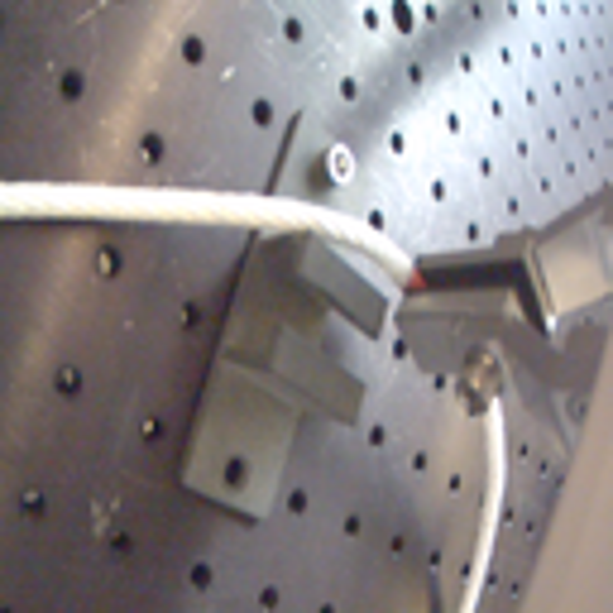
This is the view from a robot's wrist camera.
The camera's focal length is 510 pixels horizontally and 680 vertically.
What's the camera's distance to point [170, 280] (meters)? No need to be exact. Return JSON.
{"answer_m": 0.13}
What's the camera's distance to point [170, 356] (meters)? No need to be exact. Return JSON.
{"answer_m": 0.13}
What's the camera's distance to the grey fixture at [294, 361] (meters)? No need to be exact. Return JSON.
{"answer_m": 0.12}
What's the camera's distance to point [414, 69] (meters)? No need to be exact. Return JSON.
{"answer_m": 0.18}
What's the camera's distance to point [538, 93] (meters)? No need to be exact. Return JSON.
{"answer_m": 0.24}
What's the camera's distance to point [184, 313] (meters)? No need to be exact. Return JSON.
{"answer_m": 0.15}
